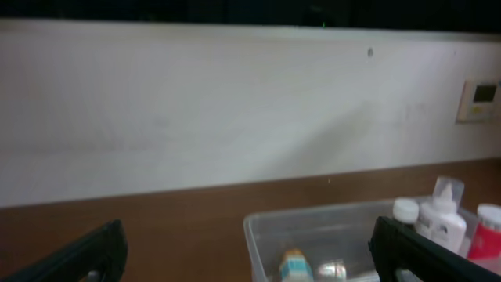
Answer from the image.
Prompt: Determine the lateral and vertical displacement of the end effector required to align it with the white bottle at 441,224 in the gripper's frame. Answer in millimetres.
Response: You'd move 260 millimetres to the right and 181 millimetres down.

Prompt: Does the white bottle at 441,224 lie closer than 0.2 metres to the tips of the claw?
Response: No

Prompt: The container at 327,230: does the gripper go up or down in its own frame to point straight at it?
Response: To aim directly at the container at 327,230, the end effector must shift, in its own frame, down.

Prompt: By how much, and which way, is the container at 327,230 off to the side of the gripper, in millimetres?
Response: Estimate: 110 millimetres to the right.

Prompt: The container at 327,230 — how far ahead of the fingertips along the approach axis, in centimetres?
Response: The container at 327,230 is 20 centimetres ahead.

